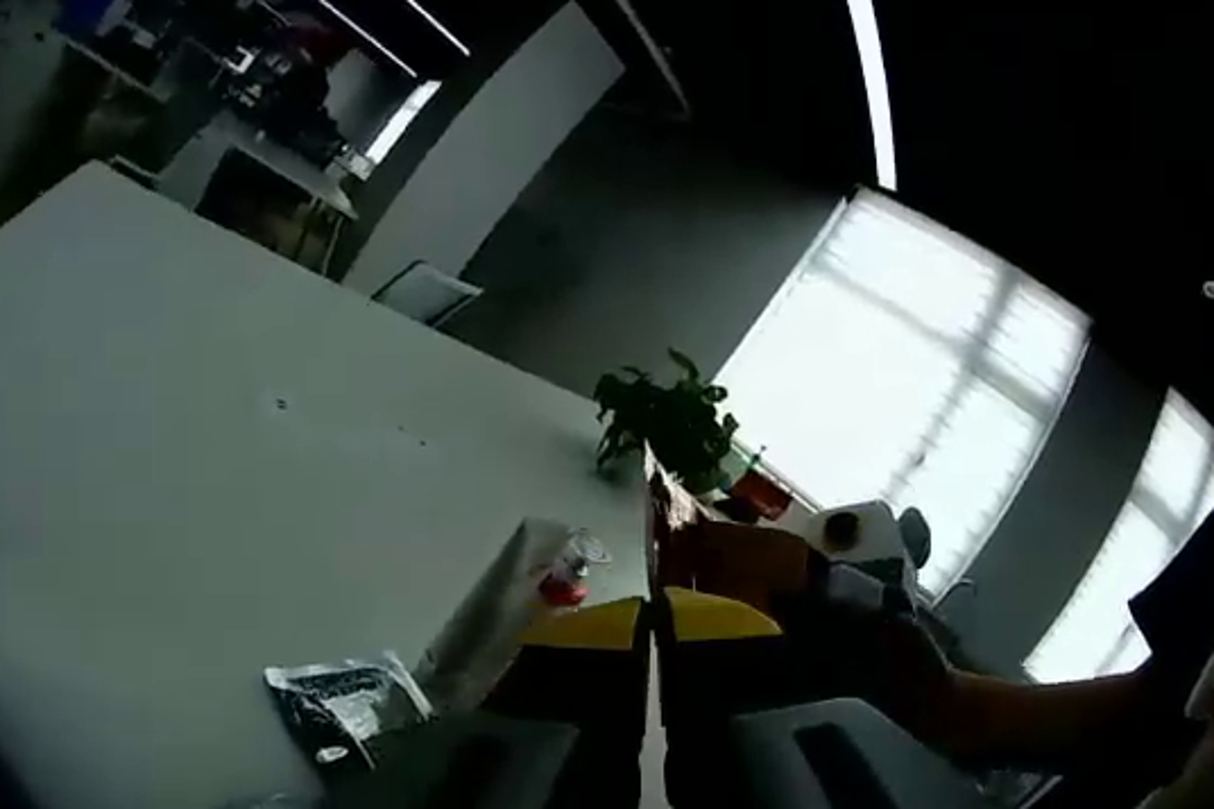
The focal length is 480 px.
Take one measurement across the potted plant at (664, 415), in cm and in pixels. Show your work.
Actual span ≈ 36.6 cm
Opposite edges: (593, 397), (733, 434)
Apparent span = √((733 - 593)² + (434 - 397)²) = 145 px
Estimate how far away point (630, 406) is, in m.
1.13
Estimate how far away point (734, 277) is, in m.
2.85
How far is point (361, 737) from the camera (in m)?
0.20
